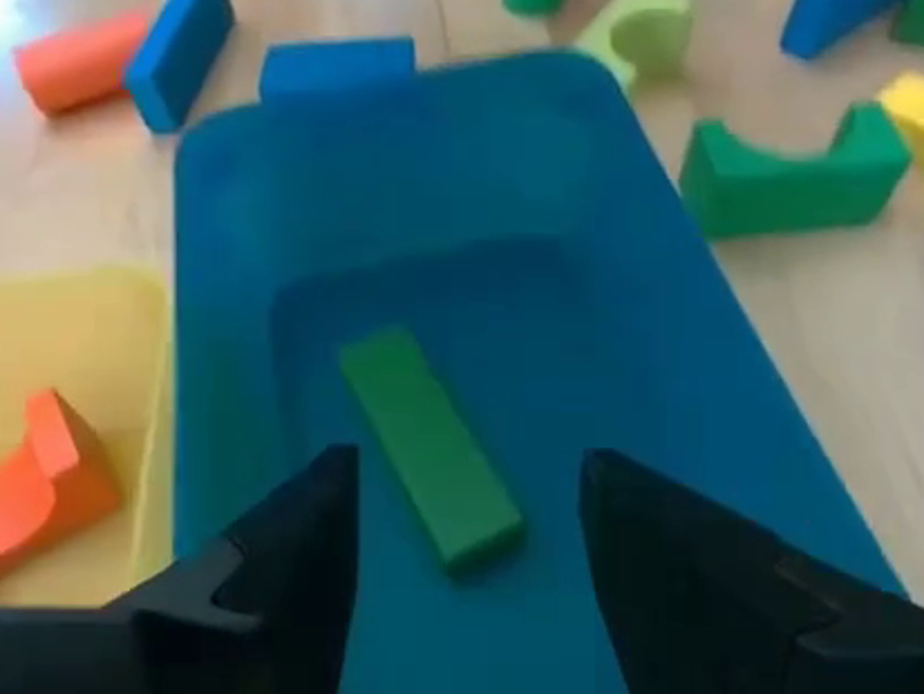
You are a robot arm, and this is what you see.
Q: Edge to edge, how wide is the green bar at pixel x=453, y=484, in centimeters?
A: 2.3 cm
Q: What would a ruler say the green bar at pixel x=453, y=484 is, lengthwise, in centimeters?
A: 7.5 cm
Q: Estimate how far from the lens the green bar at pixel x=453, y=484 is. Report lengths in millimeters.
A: 193 mm
